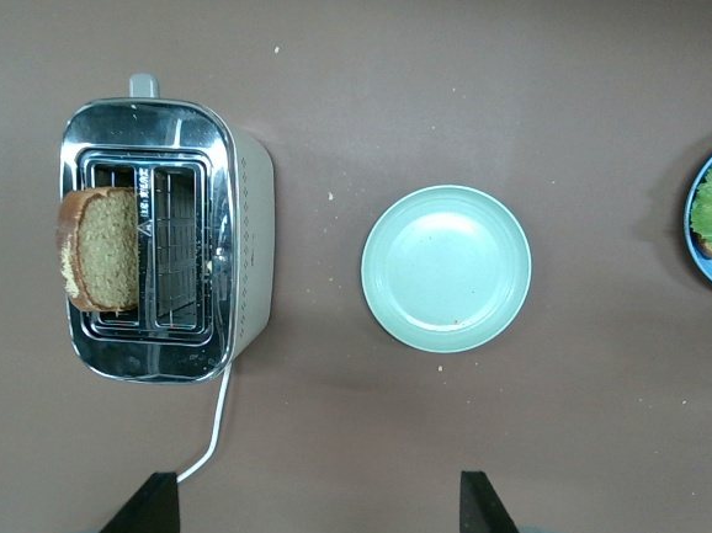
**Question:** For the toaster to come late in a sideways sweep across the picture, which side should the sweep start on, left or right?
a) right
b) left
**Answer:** a

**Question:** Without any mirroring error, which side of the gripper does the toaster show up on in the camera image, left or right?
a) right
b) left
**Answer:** b

